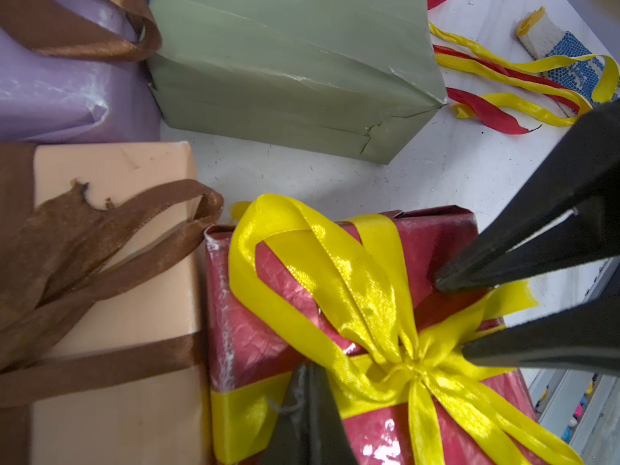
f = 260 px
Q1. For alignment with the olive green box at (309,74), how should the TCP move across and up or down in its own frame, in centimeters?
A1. The sideways and vertical offset from the gripper's axis to the olive green box at (309,74) is 0.2 centimeters to the left and 9.4 centimeters up.

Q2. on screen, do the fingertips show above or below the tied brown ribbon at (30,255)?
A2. In the shot, the fingertips are below the tied brown ribbon at (30,255).

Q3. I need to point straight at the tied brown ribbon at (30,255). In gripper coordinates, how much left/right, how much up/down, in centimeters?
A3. Go 9.5 centimeters to the left and 4.1 centimeters up.

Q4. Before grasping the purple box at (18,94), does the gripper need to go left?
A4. yes

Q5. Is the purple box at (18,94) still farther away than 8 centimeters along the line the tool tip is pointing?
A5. no

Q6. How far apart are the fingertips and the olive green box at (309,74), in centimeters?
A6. 13.8 centimeters from the fingertips.

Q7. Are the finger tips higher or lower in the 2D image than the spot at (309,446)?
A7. The finger tips are higher in the 2D image.

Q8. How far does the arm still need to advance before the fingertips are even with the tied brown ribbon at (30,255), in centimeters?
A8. About 1.2 centimeters along the axis.

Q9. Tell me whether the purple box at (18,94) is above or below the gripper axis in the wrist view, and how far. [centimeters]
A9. Go 8.6 centimeters up.

